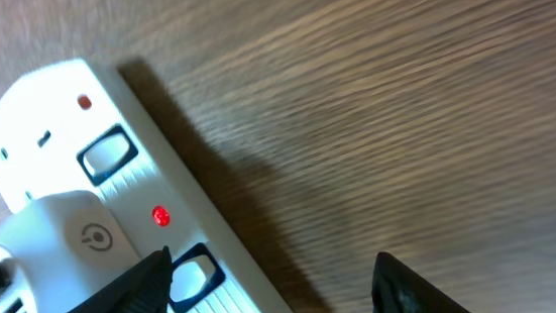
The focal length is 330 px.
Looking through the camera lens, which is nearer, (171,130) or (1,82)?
(171,130)

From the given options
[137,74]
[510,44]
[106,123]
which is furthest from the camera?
[137,74]

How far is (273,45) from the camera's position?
118 mm

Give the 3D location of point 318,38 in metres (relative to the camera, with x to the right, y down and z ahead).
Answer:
(0.014, -0.041, 0.113)

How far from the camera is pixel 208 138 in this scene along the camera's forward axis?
0.128 m

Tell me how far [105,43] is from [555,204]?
0.175 metres

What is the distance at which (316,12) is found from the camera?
0.112 meters

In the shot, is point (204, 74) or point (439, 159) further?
point (204, 74)

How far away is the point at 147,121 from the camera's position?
5.02 inches

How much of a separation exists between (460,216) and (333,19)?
7.6cm

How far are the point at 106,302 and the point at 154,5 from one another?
0.381 ft

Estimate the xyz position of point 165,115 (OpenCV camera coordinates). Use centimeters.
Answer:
(-4.6, -1.7, 13.4)

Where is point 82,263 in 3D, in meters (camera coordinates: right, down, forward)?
(-0.053, 0.029, 0.088)

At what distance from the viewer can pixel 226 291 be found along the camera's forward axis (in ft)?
0.347

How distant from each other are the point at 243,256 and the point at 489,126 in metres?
0.090

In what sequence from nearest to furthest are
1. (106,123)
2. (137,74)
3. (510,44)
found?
(510,44) < (106,123) < (137,74)

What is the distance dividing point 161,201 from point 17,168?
6.6 cm

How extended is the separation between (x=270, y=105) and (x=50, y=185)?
0.286ft

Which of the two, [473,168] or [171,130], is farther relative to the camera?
[171,130]

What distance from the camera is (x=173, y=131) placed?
13.3 cm

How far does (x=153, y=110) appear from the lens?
0.445 ft

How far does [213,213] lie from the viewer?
120 millimetres

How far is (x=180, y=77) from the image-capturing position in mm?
131
